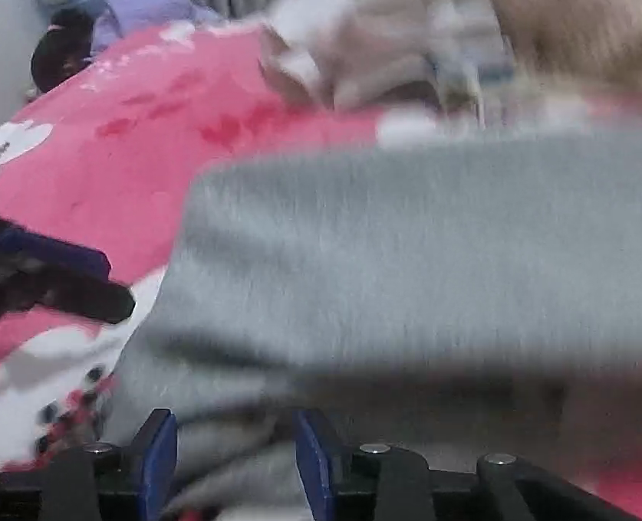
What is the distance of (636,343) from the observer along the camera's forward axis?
148 mm

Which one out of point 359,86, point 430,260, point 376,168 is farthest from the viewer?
point 359,86

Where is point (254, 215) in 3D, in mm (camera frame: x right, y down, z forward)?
(-34, -23, 296)

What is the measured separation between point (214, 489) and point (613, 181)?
0.241 m

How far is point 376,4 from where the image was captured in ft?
1.431

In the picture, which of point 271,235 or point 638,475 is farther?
point 271,235

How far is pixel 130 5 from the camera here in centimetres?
110.4

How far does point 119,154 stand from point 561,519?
48.5 centimetres

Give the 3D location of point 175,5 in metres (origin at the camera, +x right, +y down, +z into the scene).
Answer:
(-0.306, -0.569, 1.149)

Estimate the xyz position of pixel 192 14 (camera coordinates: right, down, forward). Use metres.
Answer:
(-0.279, -0.569, 1.203)

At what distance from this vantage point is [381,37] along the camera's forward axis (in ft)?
1.444

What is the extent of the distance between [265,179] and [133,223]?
11.8cm

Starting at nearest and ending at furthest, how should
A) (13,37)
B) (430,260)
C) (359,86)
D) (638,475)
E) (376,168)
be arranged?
1. (638,475)
2. (430,260)
3. (376,168)
4. (359,86)
5. (13,37)

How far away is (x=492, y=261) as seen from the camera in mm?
245

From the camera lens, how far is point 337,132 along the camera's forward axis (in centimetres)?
45.3

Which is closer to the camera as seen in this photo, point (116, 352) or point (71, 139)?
point (116, 352)

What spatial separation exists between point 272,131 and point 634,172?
300mm

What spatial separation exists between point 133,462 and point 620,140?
298 millimetres

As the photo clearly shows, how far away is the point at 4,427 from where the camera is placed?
231 millimetres

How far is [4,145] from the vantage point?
611 millimetres

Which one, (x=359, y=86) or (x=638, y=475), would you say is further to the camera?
(x=359, y=86)

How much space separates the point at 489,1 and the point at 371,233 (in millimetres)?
317

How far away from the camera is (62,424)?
0.760 ft
